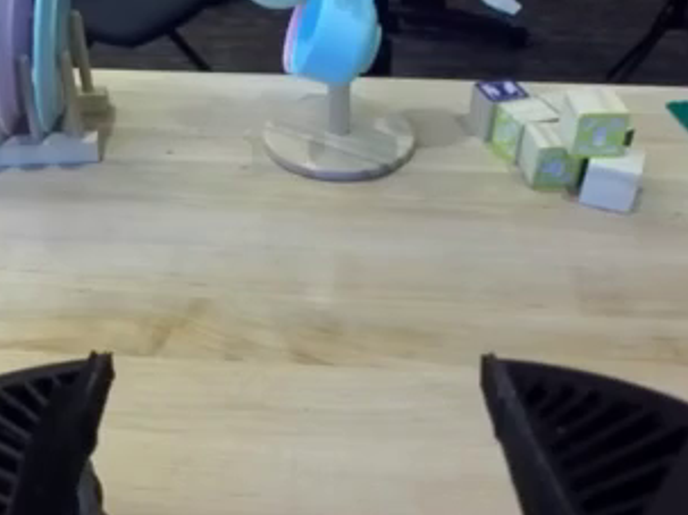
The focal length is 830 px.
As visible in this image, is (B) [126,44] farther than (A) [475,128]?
Yes

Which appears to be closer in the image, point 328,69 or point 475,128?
point 328,69

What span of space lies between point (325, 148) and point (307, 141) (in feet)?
0.046

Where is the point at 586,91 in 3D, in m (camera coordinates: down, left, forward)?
(-0.100, -0.147, 0.521)

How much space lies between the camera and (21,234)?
18.68 inches

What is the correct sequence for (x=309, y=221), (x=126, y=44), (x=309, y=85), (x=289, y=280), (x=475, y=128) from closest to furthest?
1. (x=289, y=280)
2. (x=309, y=221)
3. (x=475, y=128)
4. (x=309, y=85)
5. (x=126, y=44)

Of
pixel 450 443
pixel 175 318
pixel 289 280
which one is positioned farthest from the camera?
pixel 289 280

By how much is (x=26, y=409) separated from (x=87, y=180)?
15.42 inches

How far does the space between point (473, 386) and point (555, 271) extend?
0.107 metres

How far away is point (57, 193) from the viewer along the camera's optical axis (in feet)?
1.676

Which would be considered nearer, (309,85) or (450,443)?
(450,443)

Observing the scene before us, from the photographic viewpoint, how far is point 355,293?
44.9cm

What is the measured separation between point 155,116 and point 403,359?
0.289 metres

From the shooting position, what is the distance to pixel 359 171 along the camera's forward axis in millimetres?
534

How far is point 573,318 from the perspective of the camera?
1.447 ft

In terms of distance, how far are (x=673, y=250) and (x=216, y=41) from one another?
256.5 cm

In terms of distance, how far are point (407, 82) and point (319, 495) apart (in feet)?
1.286

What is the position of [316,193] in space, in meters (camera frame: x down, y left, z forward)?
(-0.040, 0.018, 0.524)

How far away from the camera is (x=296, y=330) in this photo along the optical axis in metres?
0.423

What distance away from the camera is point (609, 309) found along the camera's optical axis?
449 mm

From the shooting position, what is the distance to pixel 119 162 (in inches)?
21.40

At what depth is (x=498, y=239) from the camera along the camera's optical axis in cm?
49.3

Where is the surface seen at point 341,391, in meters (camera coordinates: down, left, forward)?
(0.063, 0.001, 0.390)
